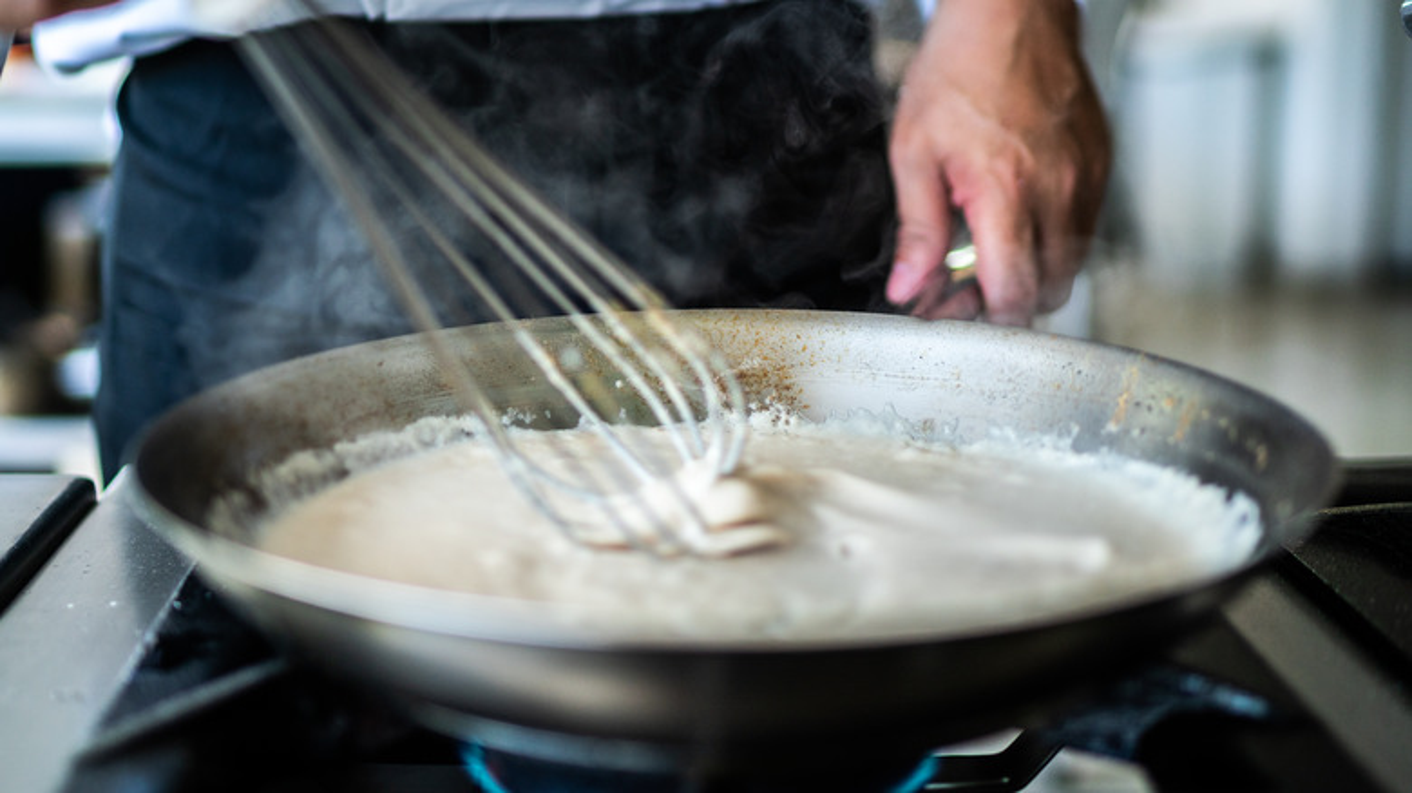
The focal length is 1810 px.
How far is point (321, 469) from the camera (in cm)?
62.5
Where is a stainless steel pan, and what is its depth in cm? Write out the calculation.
Position in the image: (732, 683)
Edges: (171, 538), (1329, 493)
Size in the image = sqrt((1329 - 171)**2 + (538 - 493)**2) = 1159 px
Actual size ~ 29.5 cm
Depth = focal length * actual size / size in the image = 1810 * 29.5 / 1159 = 46.1 cm
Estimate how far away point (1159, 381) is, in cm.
62.2
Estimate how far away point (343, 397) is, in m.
0.637
